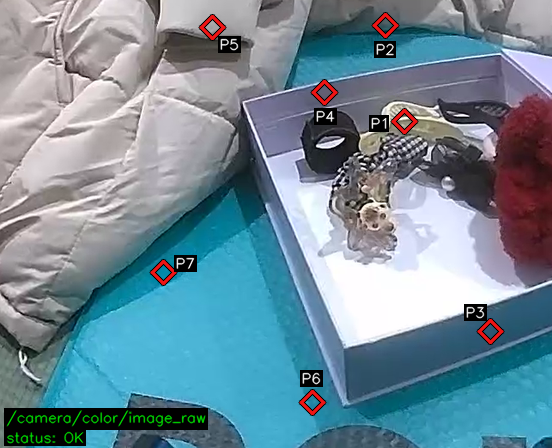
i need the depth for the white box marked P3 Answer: 10.2 in
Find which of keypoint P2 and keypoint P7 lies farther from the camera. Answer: keypoint P2
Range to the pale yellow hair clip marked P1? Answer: 15.3 in
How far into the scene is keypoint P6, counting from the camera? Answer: 11.0 in
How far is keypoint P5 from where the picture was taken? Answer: 14.0 in
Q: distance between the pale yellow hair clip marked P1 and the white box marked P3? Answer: 7.4 in
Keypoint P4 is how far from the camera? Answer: 15.8 in
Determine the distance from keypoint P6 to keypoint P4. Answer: 9.3 in
